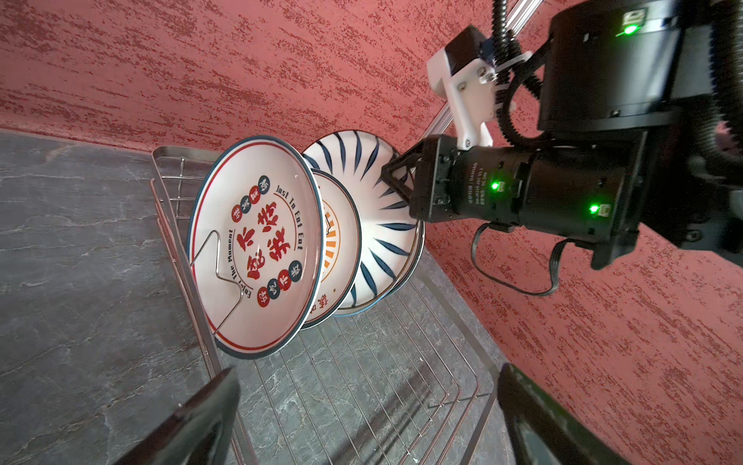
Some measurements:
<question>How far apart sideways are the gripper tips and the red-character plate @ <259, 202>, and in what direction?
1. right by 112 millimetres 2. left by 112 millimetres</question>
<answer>2. left by 112 millimetres</answer>
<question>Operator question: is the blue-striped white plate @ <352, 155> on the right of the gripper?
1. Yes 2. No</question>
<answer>2. No</answer>
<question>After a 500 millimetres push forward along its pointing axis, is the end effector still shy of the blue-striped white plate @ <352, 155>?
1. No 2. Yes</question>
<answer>1. No</answer>
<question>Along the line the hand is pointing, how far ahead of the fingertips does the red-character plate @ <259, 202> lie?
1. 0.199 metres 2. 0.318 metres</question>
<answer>1. 0.199 metres</answer>
